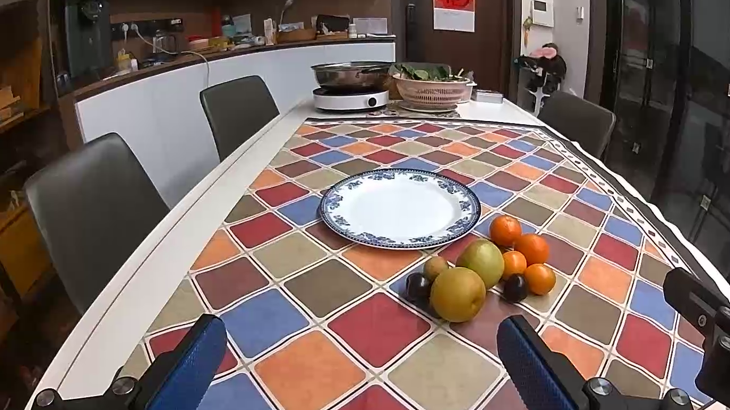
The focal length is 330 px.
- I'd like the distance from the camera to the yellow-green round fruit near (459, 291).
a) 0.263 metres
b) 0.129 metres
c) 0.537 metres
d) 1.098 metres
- a) 0.263 metres
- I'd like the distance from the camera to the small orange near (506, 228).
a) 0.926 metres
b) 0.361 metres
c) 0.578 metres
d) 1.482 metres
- b) 0.361 metres
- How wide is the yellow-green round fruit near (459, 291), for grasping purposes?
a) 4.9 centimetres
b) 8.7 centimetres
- a) 4.9 centimetres
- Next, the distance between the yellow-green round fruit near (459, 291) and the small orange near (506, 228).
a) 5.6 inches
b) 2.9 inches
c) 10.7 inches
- a) 5.6 inches
